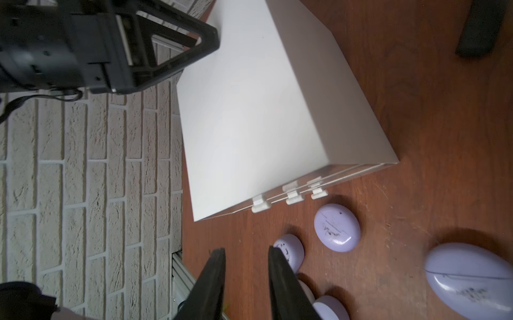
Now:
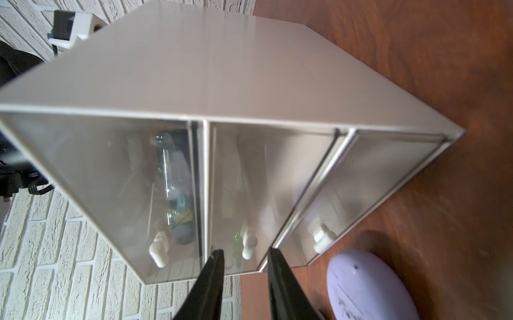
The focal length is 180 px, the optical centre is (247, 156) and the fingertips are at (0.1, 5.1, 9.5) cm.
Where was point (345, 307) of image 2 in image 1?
[329, 230]
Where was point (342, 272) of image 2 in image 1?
[330, 215]
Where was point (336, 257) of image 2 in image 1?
[326, 207]
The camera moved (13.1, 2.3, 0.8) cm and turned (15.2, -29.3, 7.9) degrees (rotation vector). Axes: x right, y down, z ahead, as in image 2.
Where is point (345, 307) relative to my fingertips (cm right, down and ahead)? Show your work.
Same point in image 1: (329, 230)
Lens distortion: small
Corrected for the turn = (329, 230) rotated by (-15.2, 29.3, -7.9) degrees = (571, 339)
Shift in x = 571 - 345 = 226 px
Pixels from centre = 571 - 247 = 324 px
Depth = (focal length · move right - pixels from centre · move ahead) / shift = (180 · 13.1 - 324 · 0.8) / 226 = (2358 - 259.2) / 226 = 2098.8 / 226 = 9.3 cm
Right of the camera ≈ 5.1 cm
Down from the camera ≈ 7.3 cm
Offset = (right, down, depth) - fingertips = (5.1, 7.3, 9.3) - (0.1, 5.1, 9.5) = (5.0, 2.2, -0.2) cm
Would closing now pinch that exact spot? no
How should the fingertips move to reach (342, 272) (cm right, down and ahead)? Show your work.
Same point in image 1: (330, 215)
Lens distortion: small
Corrected for the turn = (330, 215) rotated by (-15.2, 29.3, -7.9) degrees = (558, 305)
Shift in x = 558 - 342 = 216 px
Pixels from centre = 558 - 247 = 311 px
Depth = (focal length · move right - pixels from centre · move ahead) / shift = (180 · 13.1 - 311 · 0.8) / 216 = (2358 - 248.8) / 216 = 2109.2 / 216 = 9.8 cm
Right of the camera ≈ 5.2 cm
Down from the camera ≈ 5.9 cm
Offset = (right, down, depth) - fingertips = (5.2, 5.9, 9.8) - (0.1, 5.1, 9.5) = (5.1, 0.8, 0.3) cm
Would closing now pinch that exact spot? no
